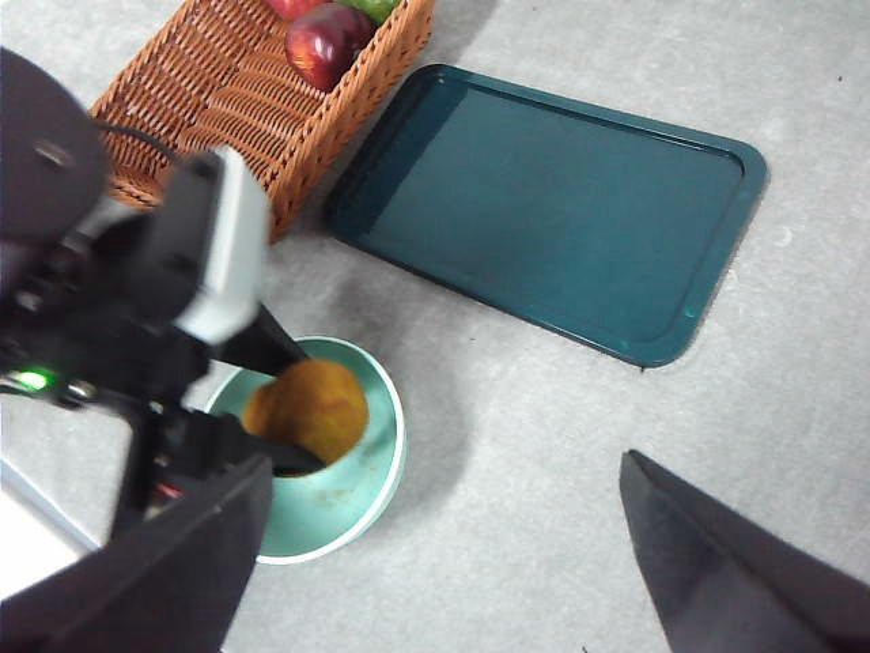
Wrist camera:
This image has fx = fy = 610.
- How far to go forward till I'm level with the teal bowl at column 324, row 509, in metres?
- approx. 0.182 metres
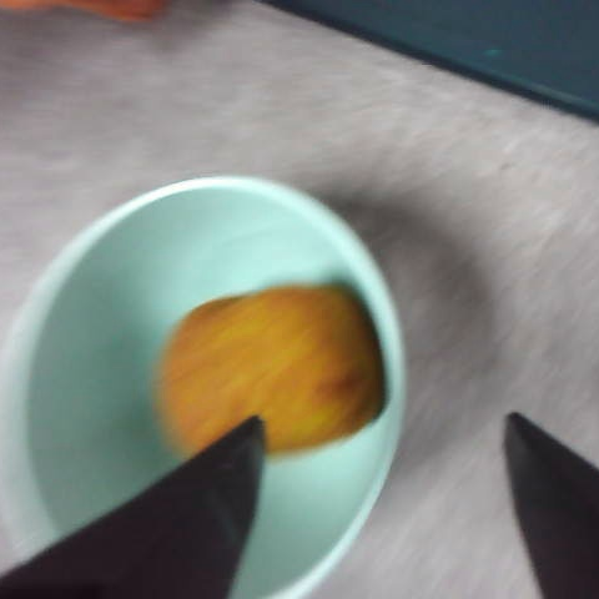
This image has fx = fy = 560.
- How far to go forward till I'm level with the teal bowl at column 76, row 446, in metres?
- approx. 0.039 metres
